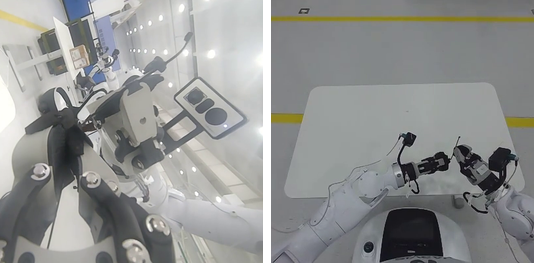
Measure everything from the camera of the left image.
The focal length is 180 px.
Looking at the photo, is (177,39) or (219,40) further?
(177,39)

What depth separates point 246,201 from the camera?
232.44 inches

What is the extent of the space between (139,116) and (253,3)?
5473mm

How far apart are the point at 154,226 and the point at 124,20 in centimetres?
771.4

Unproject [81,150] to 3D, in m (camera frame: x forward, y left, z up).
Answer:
(0.112, 0.032, -0.012)

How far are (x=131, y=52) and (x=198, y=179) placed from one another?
190.58 inches

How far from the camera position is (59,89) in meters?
2.228

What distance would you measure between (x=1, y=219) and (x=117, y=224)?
4.6 cm

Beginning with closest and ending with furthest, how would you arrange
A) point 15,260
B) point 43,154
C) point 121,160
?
point 15,260
point 43,154
point 121,160

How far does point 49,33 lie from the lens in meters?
2.684

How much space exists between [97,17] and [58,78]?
3825mm

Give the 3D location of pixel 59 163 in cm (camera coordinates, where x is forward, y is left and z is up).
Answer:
(11.1, 4.7, -2.1)

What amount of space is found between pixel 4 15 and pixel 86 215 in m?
2.580

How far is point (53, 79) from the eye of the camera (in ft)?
9.785

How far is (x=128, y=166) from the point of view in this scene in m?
0.185

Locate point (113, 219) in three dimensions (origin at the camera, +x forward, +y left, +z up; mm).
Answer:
(75, 8, -36)

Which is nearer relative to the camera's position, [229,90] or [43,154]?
[43,154]

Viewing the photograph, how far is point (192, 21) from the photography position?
19.209ft

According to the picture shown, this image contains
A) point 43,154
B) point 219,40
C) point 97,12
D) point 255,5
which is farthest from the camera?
point 97,12

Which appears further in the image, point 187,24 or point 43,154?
point 187,24

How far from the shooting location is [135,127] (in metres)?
0.139

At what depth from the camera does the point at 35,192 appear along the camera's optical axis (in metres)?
0.076

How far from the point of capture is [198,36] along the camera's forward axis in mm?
5813
